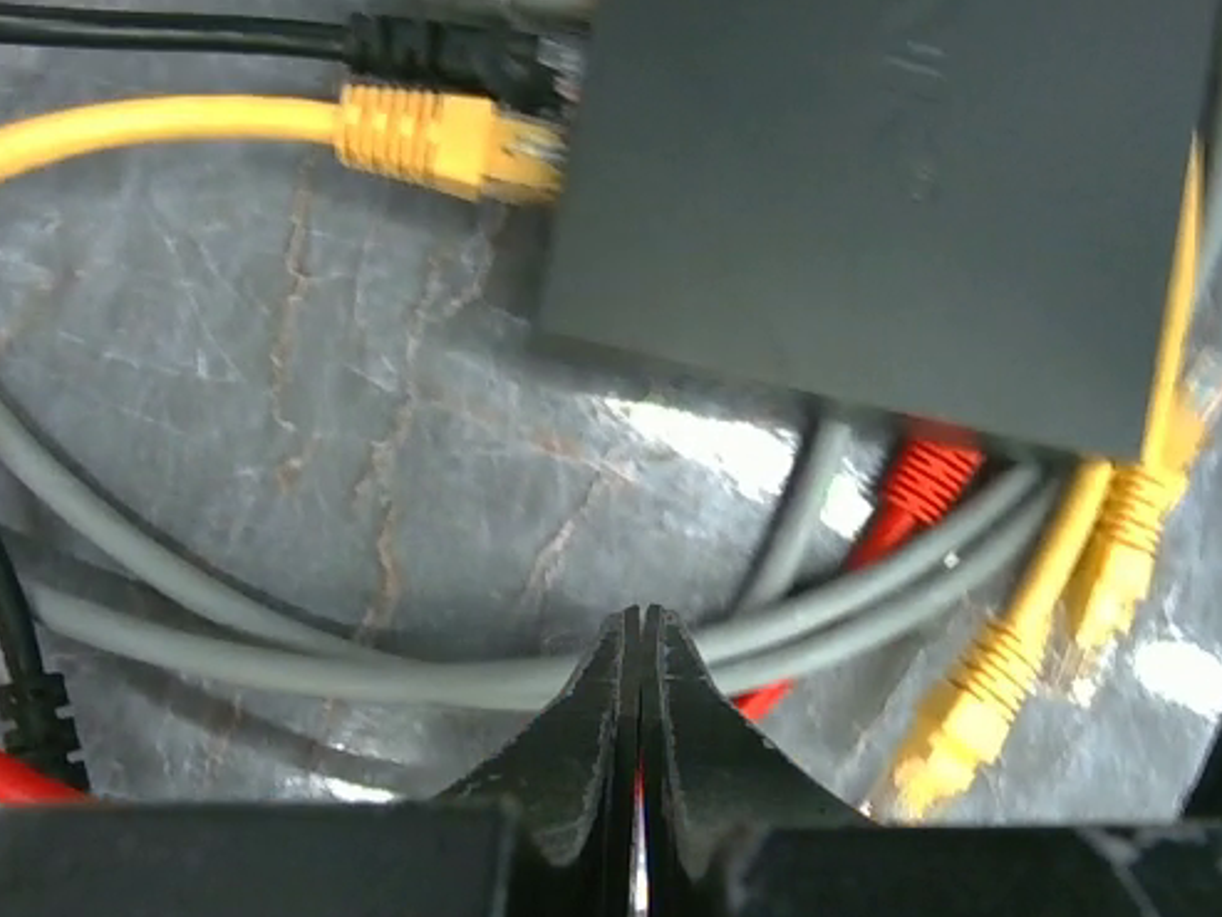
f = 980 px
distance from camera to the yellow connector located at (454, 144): 6 inches
